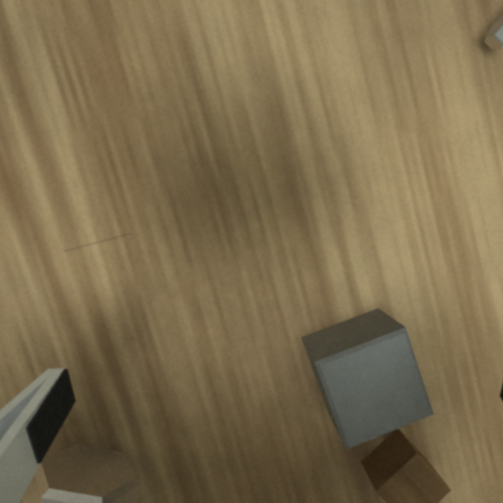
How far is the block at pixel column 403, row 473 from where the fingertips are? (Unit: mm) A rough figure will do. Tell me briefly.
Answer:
The fingertips are 89 mm from the block at pixel column 403, row 473.
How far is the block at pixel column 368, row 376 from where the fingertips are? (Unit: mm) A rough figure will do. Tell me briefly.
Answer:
The fingertips are 53 mm from the block at pixel column 368, row 376.
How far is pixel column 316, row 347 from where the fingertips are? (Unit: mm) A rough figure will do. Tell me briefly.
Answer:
The fingertips are 57 mm from pixel column 316, row 347.
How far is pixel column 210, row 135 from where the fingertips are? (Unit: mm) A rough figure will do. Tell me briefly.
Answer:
The fingertips are 98 mm from pixel column 210, row 135.
